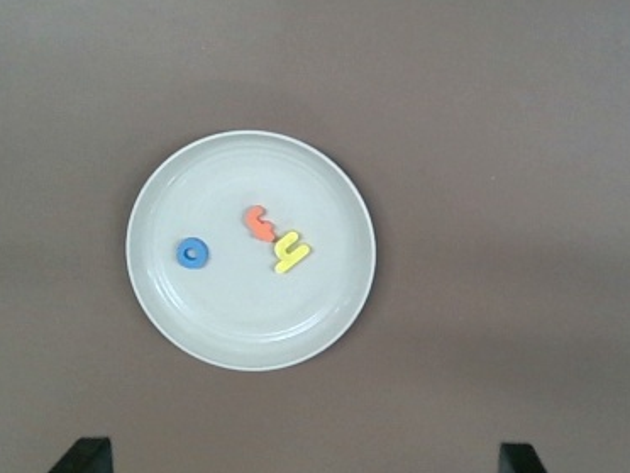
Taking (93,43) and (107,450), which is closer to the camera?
(107,450)

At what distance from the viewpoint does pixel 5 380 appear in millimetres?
590

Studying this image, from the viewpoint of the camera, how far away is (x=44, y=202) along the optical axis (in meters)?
0.55

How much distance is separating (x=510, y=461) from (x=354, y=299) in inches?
15.89

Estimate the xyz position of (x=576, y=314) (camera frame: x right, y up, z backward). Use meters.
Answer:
(0.226, -0.067, -0.553)

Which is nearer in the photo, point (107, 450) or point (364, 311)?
point (107, 450)

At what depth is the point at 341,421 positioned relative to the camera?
0.58 meters

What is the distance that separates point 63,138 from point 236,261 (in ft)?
0.56

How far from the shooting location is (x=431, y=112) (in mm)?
520

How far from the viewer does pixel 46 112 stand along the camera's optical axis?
1.753 feet

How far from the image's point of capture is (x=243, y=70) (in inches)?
20.45

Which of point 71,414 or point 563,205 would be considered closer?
point 563,205

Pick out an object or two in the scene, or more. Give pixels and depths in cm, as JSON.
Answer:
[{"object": "beige plate", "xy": [217, 302], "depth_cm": 56.1}]

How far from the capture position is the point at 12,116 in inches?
21.10

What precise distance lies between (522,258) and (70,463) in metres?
0.47

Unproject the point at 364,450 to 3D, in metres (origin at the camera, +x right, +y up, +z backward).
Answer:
(0.045, -0.191, -0.590)

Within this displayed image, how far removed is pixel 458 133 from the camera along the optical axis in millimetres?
523

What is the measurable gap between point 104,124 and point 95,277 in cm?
12.9
